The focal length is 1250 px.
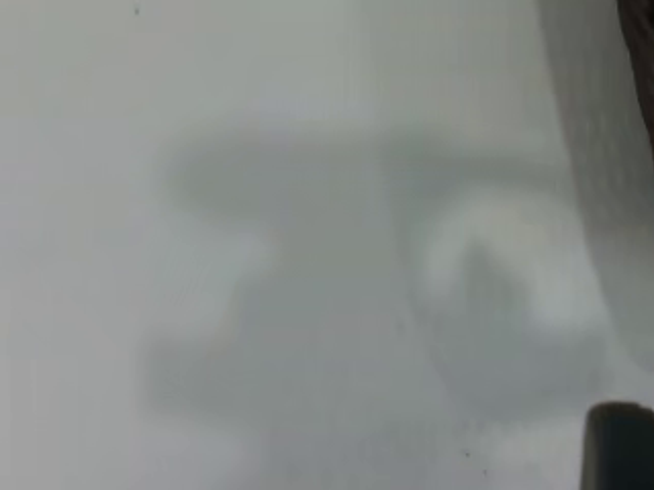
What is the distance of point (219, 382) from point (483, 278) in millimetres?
100

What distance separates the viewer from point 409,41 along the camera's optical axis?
44.4 centimetres

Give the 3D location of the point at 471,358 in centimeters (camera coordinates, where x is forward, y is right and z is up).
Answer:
(44.3, 5.1, -4.0)

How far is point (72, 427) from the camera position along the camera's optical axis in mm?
448

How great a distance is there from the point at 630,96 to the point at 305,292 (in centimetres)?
13.6

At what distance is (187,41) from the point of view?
44.7cm

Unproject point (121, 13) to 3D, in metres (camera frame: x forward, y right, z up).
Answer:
(0.447, -0.072, 0.082)

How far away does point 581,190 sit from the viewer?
17.41 inches

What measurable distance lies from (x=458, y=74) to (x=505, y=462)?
139mm

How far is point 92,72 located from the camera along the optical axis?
1.469 feet

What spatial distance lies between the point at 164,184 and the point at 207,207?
1.7cm

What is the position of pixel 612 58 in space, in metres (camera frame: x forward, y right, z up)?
(0.442, 0.102, 0.067)

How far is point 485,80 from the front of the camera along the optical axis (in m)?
0.443

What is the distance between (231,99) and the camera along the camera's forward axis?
44.6cm

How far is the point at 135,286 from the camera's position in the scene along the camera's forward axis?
0.447 m

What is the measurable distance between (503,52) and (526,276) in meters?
0.081

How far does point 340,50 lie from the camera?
445 mm

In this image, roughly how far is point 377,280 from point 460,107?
0.069 meters
